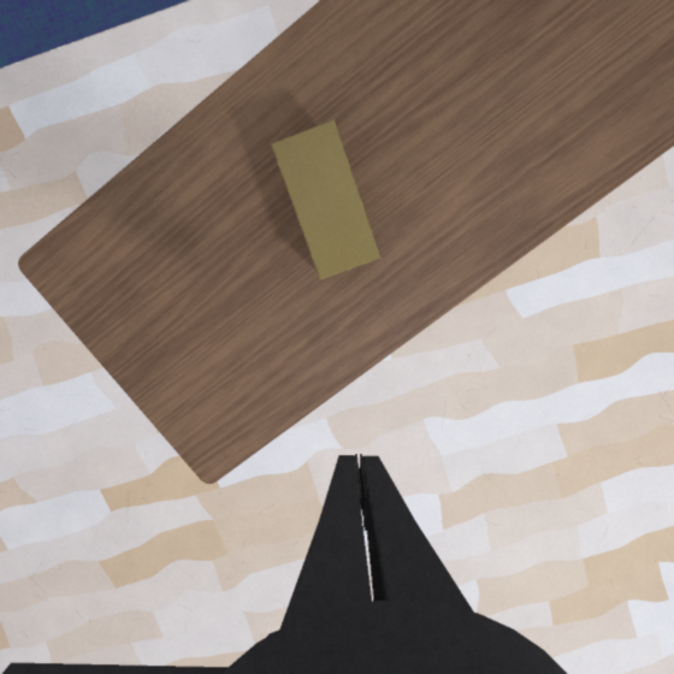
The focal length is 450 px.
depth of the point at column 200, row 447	0.363 metres
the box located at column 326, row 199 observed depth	0.267 metres
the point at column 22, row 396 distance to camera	0.358 metres
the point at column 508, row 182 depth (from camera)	0.328 metres
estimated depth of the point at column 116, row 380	0.355 metres
